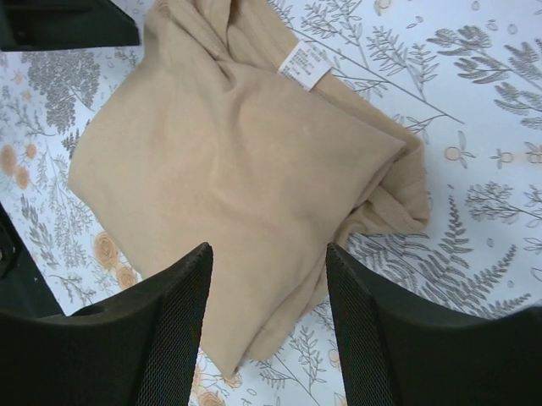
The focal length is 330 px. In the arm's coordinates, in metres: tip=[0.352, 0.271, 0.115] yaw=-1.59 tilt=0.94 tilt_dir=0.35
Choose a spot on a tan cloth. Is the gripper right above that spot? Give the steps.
Tan cloth: pixel (207, 148)
Going straight down, the gripper lands at: (316, 236)
Error right in the picture ≈ -0.080 m
Error up in the picture ≈ 0.059 m
Picture right, in the arm's axes = (cos(yaw), sin(yaw)) = (cos(-1.59), sin(-1.59)) = (-0.019, -1.000)
Picture up, in the arm's axes = (-sin(yaw), cos(yaw)) = (1.000, -0.019)
Move = error right × picture right + error up × picture up = -0.080 × (-0.019, -1.000) + 0.059 × (1.000, -0.019) = (0.061, 0.079) m
Target = tip + move = (0.352, 0.271) + (0.061, 0.079) = (0.413, 0.350) m
Distance to move = √(0.061² + 0.079²) = 0.100 m
Lined up (within 0.02 m)? 0.100 ≥ 0.02, so no
